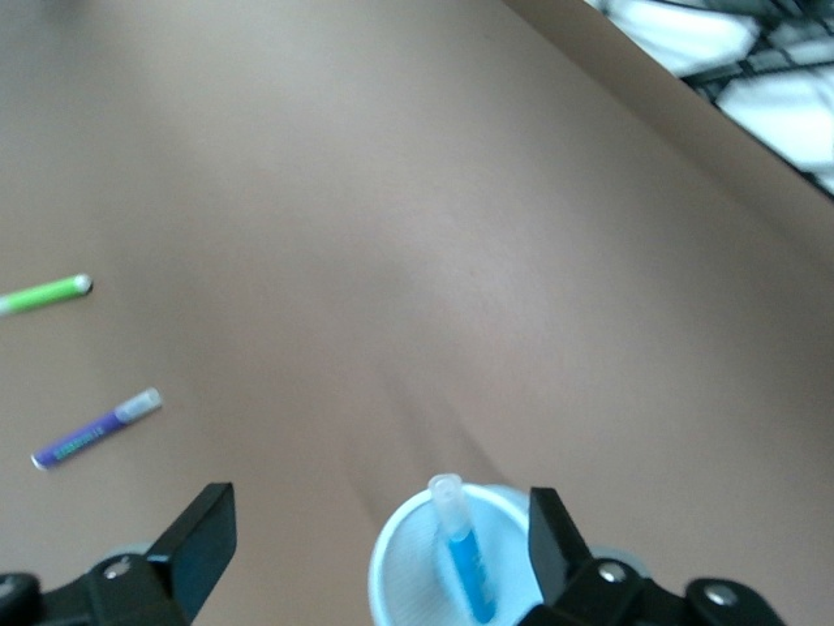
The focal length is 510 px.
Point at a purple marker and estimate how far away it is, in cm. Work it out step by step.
Location: (95, 427)
Edges: (35, 465), (159, 395)
Apparent size = √((159 - 35)² + (465 - 395)²) = 142 px
Physical size ≈ 12.7 cm
Distance = focal length × physical size / apparent size = 510 × 12.7 / 142 = 45.6 cm
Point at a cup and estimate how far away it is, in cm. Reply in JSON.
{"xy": [411, 579], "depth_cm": 27.5}
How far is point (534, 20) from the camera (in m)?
0.416
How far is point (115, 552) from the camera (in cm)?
40.1
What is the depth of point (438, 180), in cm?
40.2
